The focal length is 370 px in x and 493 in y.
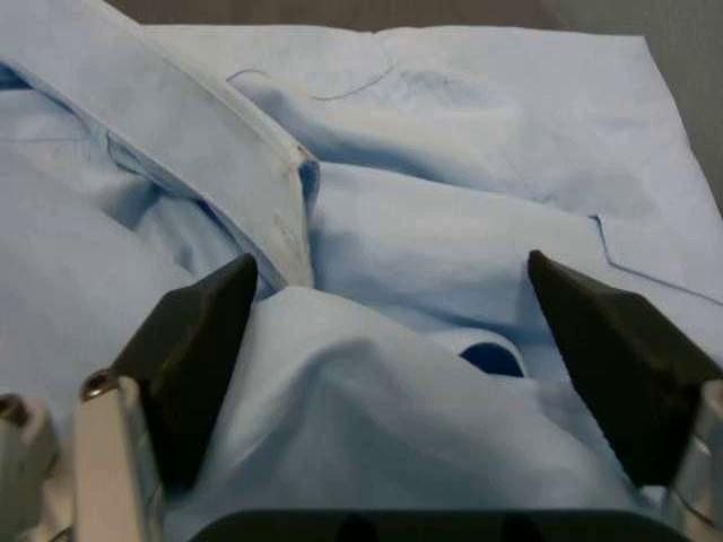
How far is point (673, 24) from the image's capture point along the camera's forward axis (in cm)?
30.5

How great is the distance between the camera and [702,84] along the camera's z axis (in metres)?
0.305

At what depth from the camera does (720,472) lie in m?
0.067

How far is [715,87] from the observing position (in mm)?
299

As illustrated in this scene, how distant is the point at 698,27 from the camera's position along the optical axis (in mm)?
295
